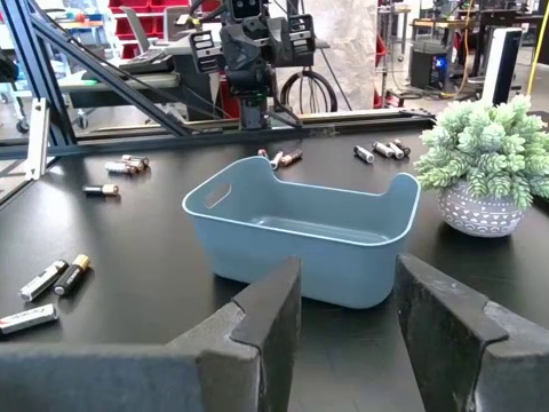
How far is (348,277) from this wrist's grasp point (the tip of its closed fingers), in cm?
19.3

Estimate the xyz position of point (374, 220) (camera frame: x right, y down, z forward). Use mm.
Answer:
(110, 16, 400)

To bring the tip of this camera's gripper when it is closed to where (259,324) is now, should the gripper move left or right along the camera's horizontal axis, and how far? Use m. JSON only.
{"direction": "left", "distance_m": 0.024}

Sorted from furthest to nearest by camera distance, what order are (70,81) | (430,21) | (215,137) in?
(430,21) > (70,81) > (215,137)

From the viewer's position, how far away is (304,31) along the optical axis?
1.768 ft

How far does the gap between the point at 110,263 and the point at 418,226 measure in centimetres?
34.5

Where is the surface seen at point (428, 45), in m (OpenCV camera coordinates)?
(1.615, -1.687, 3.748)

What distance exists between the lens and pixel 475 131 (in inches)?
13.54

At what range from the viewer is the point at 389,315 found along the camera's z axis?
0.304 meters

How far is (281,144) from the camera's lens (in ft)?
2.352

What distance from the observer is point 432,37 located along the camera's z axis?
3886mm

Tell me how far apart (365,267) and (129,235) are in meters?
0.301

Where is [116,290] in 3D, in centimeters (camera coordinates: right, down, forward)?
(-15.0, 8.1, 37.1)

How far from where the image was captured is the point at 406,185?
366mm

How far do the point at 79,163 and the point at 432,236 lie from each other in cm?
61.2

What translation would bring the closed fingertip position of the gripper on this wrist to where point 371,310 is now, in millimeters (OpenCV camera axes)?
(62, 71, 204)

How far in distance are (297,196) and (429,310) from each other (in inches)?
14.04

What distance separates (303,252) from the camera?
0.295 metres

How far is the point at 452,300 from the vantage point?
2.79 inches

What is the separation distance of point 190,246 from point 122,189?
213 millimetres

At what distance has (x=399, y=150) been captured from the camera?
614 mm

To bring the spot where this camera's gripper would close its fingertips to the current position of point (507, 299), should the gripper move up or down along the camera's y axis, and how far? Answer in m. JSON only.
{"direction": "down", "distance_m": 0.064}

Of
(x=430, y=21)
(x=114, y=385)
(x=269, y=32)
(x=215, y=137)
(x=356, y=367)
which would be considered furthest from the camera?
(x=430, y=21)

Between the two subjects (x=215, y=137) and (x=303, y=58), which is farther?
(x=215, y=137)

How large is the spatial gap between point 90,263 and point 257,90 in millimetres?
419

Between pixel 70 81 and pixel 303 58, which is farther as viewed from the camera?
pixel 70 81

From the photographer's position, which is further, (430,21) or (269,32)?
(430,21)
